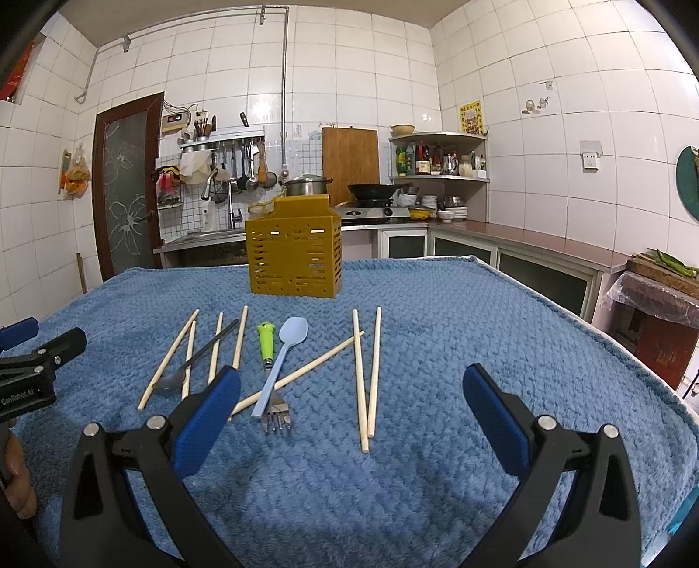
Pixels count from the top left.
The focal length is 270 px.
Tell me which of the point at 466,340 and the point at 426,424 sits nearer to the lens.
The point at 426,424
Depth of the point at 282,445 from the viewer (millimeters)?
163 mm
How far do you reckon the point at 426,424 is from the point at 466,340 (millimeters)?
146 mm
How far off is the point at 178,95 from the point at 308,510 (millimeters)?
2269 mm
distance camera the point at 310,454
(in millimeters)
157 mm
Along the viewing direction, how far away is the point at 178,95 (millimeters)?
1276 mm
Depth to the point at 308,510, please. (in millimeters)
115 mm
